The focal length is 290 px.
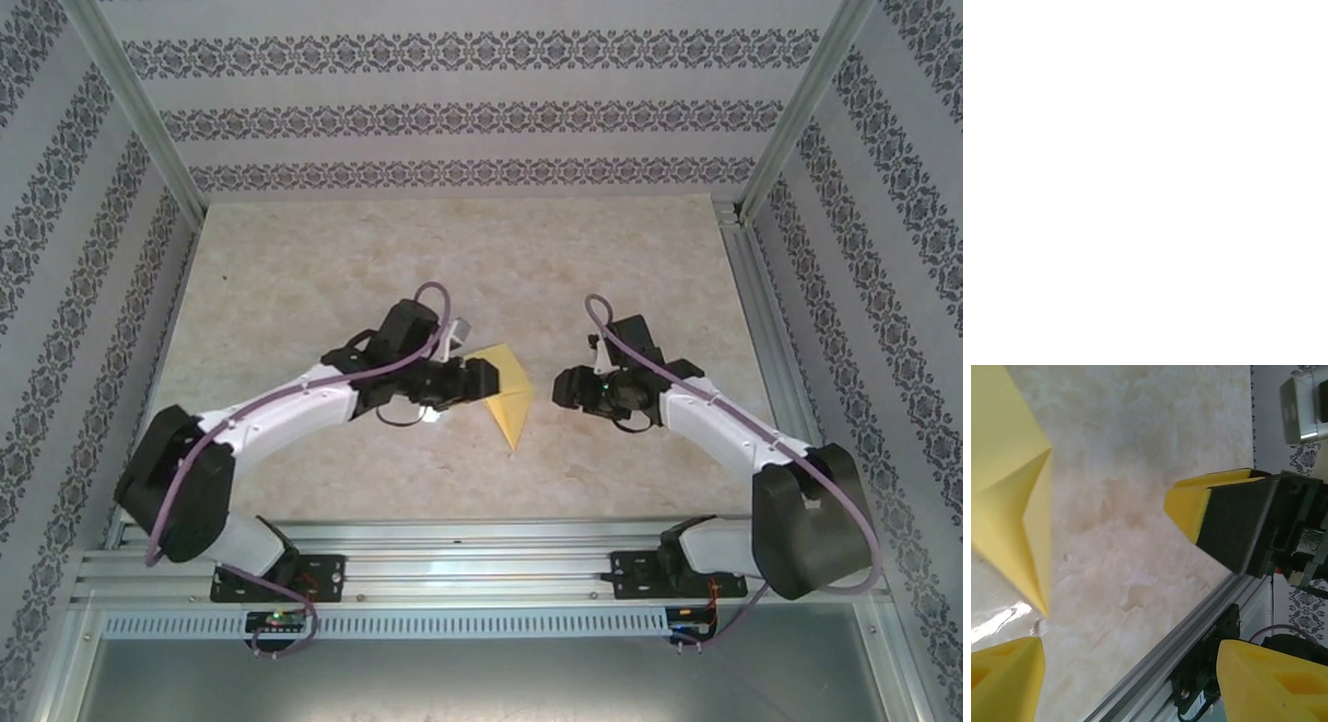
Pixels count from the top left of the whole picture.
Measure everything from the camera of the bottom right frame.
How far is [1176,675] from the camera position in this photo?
37.0 cm

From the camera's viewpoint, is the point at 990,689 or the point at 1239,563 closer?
the point at 990,689

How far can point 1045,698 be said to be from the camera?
0.224 meters

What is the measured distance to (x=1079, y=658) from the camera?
248 mm

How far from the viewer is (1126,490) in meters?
0.278

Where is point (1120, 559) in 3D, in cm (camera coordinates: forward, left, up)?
(27.9, 2.8, -1.6)

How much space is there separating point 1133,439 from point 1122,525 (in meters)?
0.083

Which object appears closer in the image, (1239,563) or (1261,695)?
(1261,695)

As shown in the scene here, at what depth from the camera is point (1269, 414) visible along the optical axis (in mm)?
574

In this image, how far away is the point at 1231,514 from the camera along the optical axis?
0.170m

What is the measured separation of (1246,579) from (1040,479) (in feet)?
1.488

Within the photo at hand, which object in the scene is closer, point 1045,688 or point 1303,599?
point 1045,688

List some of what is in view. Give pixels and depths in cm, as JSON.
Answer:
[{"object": "paper", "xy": [978, 485], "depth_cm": 17.2}]

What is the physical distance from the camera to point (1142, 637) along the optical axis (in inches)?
12.56

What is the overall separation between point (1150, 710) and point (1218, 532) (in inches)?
10.42

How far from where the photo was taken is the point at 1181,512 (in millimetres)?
184

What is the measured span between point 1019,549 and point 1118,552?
0.101 meters

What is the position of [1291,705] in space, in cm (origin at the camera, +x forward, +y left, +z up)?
(5.9, -2.8, -3.2)
